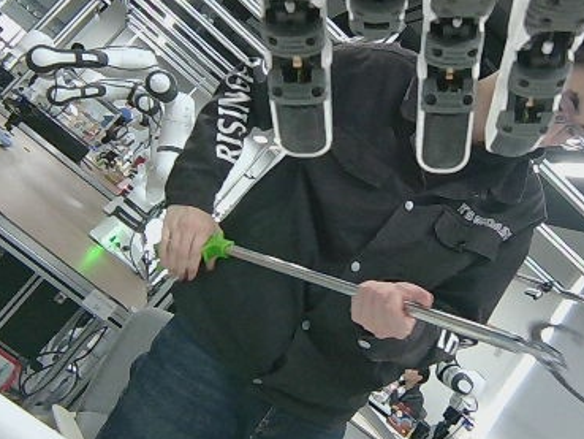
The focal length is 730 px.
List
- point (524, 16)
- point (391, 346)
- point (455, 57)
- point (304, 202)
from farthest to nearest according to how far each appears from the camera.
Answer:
point (304, 202), point (391, 346), point (455, 57), point (524, 16)

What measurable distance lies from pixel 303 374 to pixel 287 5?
1.149m

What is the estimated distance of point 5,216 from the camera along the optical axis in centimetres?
204.6

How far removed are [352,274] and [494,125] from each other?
1.022m

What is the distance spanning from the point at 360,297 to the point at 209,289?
1.118 feet

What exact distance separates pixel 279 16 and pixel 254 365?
1159 millimetres

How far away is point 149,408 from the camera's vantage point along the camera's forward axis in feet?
4.310

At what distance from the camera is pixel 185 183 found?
1.369m

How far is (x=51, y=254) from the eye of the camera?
6.749 ft

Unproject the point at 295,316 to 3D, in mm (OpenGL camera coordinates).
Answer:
(7, -167, -1295)

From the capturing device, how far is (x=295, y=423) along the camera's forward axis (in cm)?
133.1

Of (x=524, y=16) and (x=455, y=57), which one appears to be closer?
(x=524, y=16)

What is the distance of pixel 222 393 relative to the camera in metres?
1.323

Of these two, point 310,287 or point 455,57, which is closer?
point 455,57

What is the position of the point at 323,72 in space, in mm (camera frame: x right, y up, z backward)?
(9, 43, -213)

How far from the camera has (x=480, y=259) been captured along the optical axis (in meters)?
1.216

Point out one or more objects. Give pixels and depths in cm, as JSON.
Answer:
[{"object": "person", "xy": [361, 293], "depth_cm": 109.1}]

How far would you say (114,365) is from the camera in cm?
167.8
